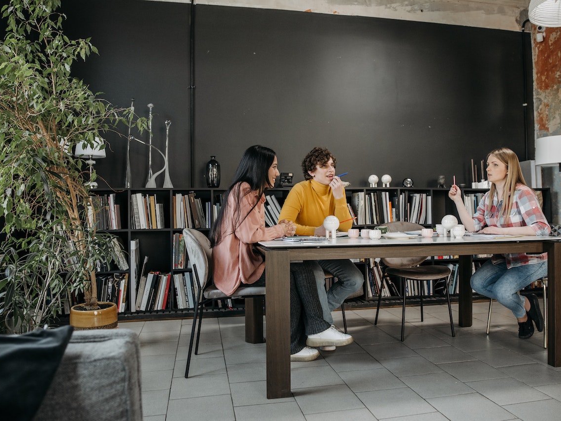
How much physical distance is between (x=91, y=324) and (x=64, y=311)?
4.17 feet

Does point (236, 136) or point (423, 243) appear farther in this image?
point (236, 136)

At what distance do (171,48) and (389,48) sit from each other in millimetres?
2227

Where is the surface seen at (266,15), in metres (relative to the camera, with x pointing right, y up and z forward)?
(-0.13, 1.93, 4.24)

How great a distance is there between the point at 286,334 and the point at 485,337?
1746 millimetres

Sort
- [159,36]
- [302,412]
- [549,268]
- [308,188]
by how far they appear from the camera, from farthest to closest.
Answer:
[159,36] → [308,188] → [549,268] → [302,412]

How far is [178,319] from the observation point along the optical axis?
3762 mm

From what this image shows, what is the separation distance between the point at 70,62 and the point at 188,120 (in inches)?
64.2

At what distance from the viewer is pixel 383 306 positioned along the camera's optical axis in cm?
409

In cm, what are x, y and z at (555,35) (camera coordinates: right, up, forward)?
(296, 189, 453)

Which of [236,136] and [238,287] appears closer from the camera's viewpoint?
[238,287]

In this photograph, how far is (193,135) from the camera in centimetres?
411

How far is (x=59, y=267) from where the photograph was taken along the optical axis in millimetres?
2709

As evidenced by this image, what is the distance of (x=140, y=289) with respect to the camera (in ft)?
12.4

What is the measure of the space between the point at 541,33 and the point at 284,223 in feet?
12.8

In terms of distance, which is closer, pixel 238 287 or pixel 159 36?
pixel 238 287

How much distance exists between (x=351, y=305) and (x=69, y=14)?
147 inches

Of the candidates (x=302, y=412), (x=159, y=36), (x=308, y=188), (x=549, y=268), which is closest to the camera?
(x=302, y=412)

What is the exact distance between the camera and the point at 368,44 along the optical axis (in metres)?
4.46

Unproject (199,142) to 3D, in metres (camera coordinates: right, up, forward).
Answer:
(-0.78, 0.65, 4.12)

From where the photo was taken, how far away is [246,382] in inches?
91.8

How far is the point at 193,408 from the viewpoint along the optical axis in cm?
202

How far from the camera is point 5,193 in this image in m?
2.50
